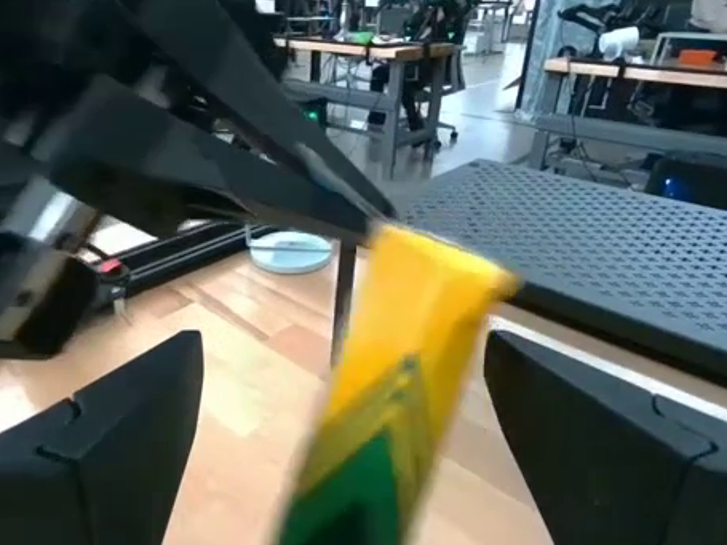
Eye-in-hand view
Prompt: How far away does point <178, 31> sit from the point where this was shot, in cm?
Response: Close to 15cm.

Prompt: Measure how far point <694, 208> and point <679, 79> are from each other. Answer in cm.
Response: approx 271cm

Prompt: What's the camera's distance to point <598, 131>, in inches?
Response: Estimated at 118in.

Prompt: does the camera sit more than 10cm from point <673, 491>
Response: Nope.

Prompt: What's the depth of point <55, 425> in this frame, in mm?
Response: Depth: 60mm.

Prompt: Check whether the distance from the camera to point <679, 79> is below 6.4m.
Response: Yep.

